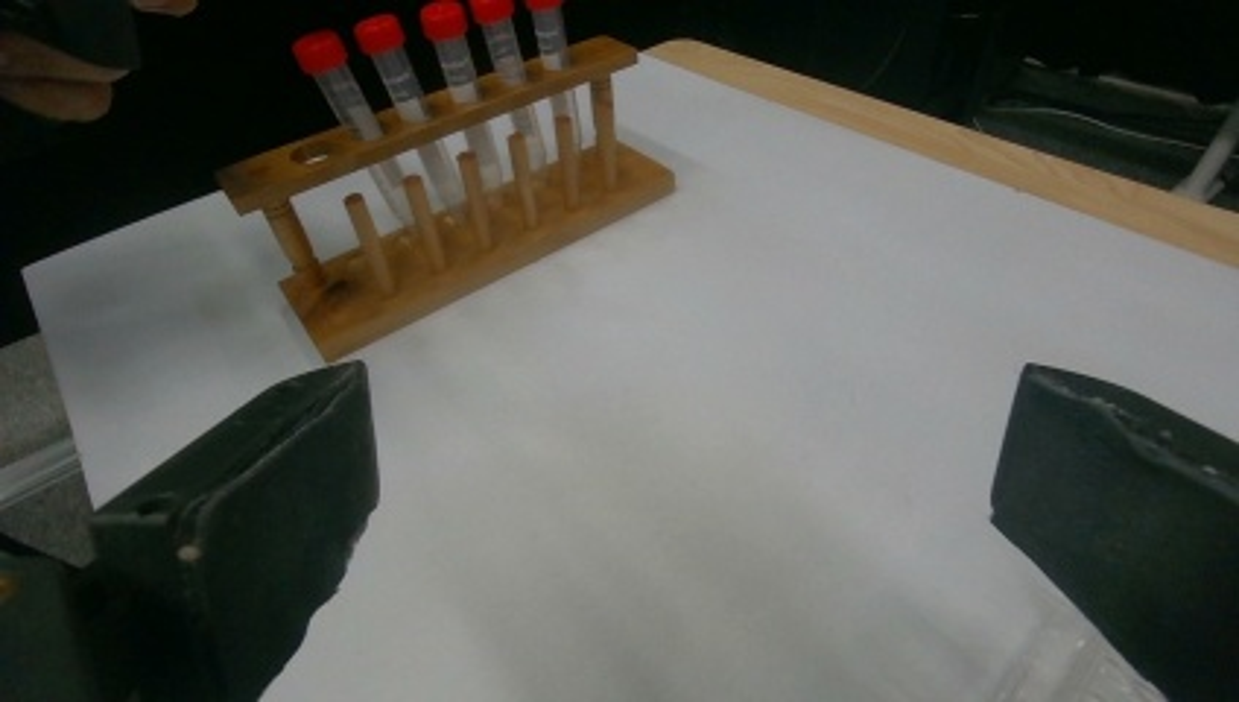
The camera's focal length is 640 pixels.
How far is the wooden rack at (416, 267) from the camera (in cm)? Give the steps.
Actual span ≈ 20.7 cm
Edges: (289, 259), (611, 100)
Apparent span = √((611 - 289)² + (259 - 100)²) = 359 px
Distance from the camera = focal length × actual span / apparent span = 640 × 20.7 / 359 = 36.9 cm
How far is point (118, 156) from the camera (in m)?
0.93
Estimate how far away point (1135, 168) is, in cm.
149.6
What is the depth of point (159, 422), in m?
0.30
